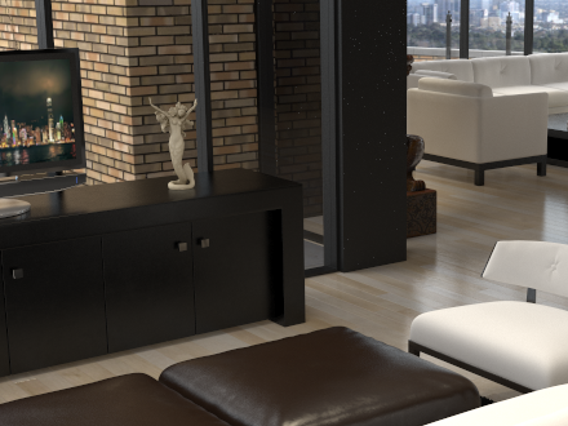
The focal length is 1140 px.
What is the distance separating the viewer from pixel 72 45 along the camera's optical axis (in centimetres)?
589

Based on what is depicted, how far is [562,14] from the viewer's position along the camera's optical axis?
13.2 metres

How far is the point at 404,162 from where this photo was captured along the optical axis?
23.1ft

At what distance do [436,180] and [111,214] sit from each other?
5.07 metres

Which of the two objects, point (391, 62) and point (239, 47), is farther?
point (391, 62)

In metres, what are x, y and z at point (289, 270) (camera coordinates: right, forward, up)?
(0.03, 5.86, -0.29)

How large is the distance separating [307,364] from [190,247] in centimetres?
182

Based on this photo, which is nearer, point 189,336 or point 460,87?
point 189,336

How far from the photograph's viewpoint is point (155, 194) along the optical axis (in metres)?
5.61

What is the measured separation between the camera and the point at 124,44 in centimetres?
603

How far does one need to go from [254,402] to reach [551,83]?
9.71 metres

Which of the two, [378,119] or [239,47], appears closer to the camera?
[239,47]

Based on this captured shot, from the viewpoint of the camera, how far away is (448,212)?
8.57 metres

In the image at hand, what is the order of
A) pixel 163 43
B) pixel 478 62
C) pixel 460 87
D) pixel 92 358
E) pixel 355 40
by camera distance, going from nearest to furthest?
pixel 92 358, pixel 163 43, pixel 355 40, pixel 460 87, pixel 478 62

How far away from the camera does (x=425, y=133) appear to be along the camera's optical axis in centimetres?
1008

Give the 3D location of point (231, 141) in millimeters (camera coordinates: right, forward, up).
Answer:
(-287, 6469, 401)

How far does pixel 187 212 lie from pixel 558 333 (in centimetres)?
199

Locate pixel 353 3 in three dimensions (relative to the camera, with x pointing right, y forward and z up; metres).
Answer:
(0.40, 6.63, 1.22)

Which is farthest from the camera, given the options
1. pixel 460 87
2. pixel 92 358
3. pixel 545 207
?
pixel 460 87

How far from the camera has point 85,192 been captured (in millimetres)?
5674

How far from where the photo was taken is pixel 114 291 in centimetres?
545

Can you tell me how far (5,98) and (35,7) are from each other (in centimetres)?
71

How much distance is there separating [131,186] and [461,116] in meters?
4.49
